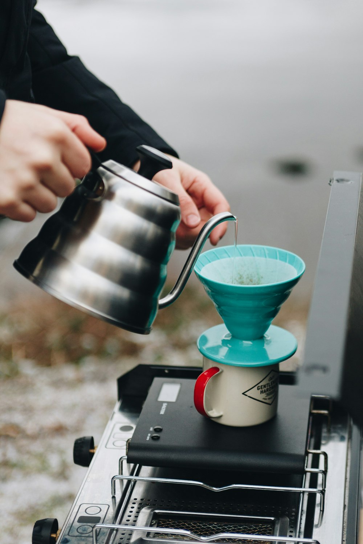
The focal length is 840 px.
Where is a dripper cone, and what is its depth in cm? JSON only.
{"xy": [248, 284], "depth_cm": 95.0}
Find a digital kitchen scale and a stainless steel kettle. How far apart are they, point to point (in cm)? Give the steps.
Digital kitchen scale: at (212, 439), depth: about 88.2 cm
Stainless steel kettle: at (113, 243), depth: about 78.2 cm
Gap across the image: about 22.3 cm
Depth gap = 88.2 - 78.2 = 10.0 cm
Distance = sqrt(gap across the image^2 + depth gap^2) = sqrt(22.3^2 + 10.0^2) = 24.4 cm
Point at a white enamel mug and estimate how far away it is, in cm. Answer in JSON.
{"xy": [236, 393], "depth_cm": 89.3}
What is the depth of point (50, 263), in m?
0.785
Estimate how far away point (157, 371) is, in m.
1.063
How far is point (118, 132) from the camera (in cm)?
106.3
